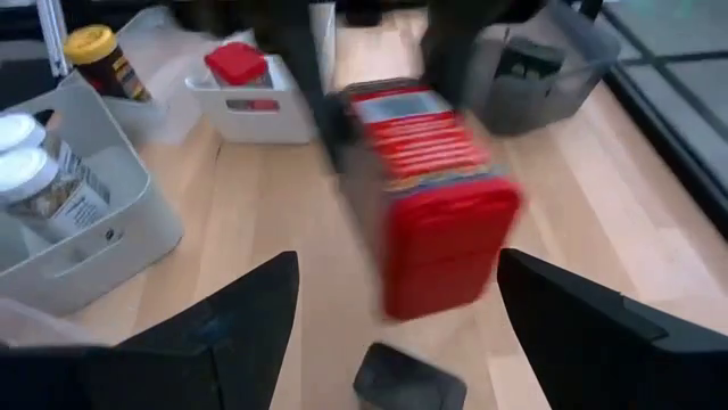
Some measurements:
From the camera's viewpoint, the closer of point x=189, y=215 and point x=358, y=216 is point x=358, y=216.
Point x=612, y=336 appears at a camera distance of 6 centimetres.
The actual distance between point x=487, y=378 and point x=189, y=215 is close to 31 centimetres.
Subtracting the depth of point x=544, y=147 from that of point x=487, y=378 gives -14 centimetres.
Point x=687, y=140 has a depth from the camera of 39 centimetres.
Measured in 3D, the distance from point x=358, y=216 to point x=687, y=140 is 43 centimetres.
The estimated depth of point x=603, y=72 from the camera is 39 centimetres.
